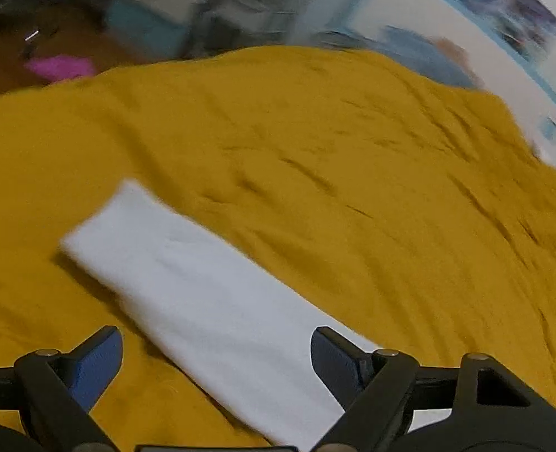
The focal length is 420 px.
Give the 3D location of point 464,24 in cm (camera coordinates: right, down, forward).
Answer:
(84.6, -86.7, 151.6)

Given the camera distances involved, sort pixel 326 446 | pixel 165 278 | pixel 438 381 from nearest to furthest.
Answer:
pixel 326 446 → pixel 438 381 → pixel 165 278

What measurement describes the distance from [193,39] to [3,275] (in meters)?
1.553

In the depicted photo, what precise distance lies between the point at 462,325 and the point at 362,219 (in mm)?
217

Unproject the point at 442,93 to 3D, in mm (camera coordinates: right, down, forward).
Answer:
(558, -434, 1241)

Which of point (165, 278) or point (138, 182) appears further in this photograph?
point (138, 182)

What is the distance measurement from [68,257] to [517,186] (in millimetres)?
1405

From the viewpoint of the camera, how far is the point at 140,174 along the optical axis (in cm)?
35.4

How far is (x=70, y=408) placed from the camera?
0.222ft

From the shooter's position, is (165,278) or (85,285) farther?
(165,278)

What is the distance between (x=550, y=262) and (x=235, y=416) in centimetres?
120.0

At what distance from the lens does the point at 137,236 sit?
29.8cm

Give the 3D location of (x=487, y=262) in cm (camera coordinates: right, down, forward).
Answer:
(43.9, 7.3, 77.6)

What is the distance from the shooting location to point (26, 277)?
0.739 feet

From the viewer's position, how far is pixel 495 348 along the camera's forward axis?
0.566m

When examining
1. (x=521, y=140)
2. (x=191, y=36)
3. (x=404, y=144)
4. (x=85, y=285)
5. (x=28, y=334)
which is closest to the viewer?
(x=28, y=334)

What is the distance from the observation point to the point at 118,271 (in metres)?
0.266

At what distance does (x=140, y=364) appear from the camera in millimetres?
245

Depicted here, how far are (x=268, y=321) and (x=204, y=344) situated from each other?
0.220 ft

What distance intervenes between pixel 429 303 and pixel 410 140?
58.2 centimetres

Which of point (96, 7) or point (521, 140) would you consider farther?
point (96, 7)

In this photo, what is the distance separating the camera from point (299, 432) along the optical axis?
0.278 meters

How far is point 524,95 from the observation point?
1.539m
